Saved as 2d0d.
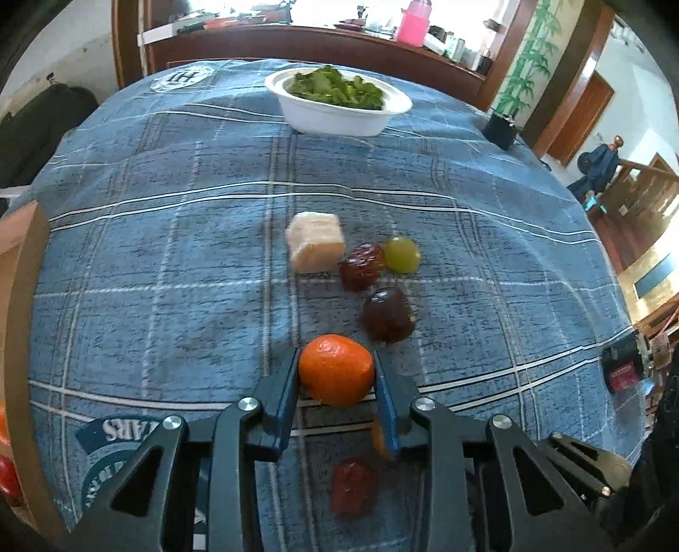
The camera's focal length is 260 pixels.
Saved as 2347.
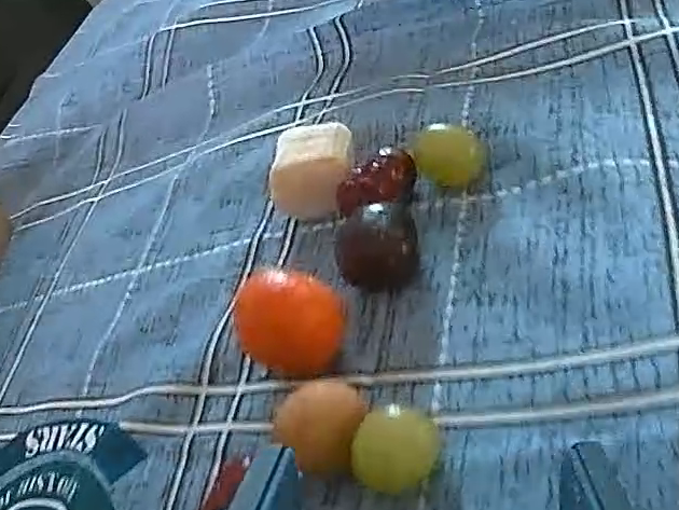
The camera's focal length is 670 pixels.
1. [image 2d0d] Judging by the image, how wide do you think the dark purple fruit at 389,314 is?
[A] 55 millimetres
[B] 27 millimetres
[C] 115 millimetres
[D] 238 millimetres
[B] 27 millimetres
